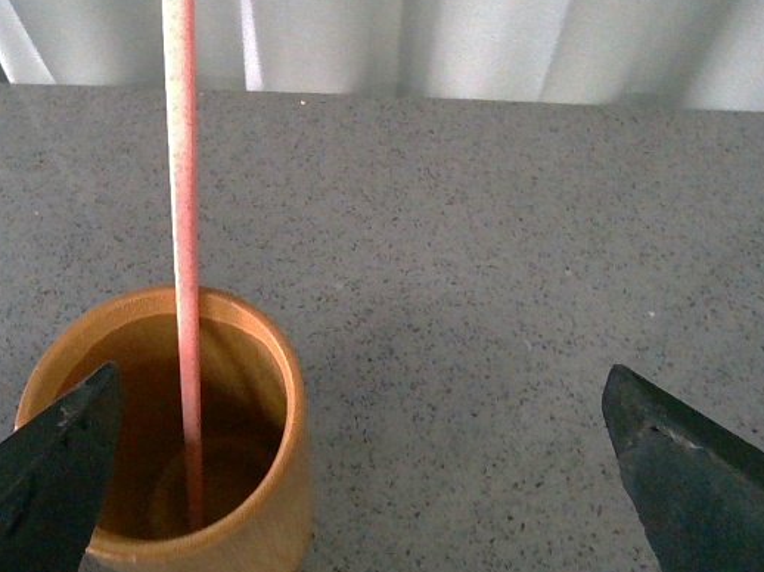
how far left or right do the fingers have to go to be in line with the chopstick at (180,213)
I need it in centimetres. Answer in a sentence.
The lateral move that lines the hand up with the chopstick at (180,213) is 4.3 cm left.

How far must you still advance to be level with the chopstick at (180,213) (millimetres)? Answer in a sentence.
The approach-axis offset between the TCP and the chopstick at (180,213) is 72 mm.

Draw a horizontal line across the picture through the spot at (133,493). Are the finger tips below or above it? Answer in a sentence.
In the picture, the finger tips are above the spot at (133,493).

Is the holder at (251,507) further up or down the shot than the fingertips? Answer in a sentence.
In the shot, the holder at (251,507) appears further down.

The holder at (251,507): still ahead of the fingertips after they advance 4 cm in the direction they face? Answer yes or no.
no

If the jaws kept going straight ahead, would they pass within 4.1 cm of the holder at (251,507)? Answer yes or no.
no

